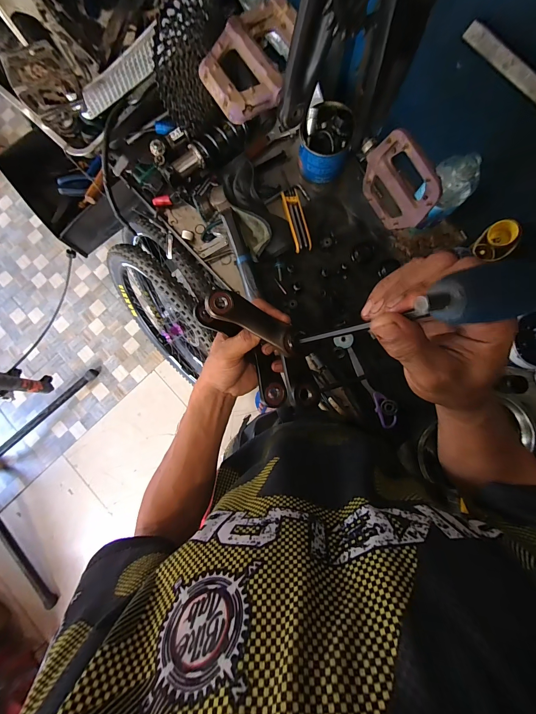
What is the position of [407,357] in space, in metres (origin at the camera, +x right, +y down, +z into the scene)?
(0.090, -0.001, 0.194)

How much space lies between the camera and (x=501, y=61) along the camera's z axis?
1.155 ft

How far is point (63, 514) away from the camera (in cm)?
144.2

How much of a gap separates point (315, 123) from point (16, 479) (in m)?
1.931

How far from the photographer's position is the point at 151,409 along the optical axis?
57.51 inches

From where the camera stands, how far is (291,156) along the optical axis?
0.630 m

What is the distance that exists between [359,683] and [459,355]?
191 mm

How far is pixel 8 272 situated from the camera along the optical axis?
4.965 ft

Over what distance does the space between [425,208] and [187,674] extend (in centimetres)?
43.4

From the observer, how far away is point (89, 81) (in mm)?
468

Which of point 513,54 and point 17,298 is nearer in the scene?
point 513,54

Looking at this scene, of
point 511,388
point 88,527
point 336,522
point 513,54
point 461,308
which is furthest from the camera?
point 88,527

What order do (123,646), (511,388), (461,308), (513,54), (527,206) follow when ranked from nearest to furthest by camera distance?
(461,308) → (123,646) → (513,54) → (527,206) → (511,388)

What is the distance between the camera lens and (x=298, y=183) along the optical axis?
62.6cm

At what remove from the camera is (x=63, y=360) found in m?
1.478

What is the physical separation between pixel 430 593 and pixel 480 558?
58mm

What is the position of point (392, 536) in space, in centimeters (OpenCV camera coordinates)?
(9.3, 13.2, 22.8)

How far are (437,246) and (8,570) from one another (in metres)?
2.186

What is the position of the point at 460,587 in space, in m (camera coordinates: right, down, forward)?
(0.122, 0.145, 0.196)

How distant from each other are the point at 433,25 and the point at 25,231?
1.909 meters

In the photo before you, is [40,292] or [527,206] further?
[40,292]

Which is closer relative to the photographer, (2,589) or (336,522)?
(336,522)

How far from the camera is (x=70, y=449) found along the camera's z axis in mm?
1430
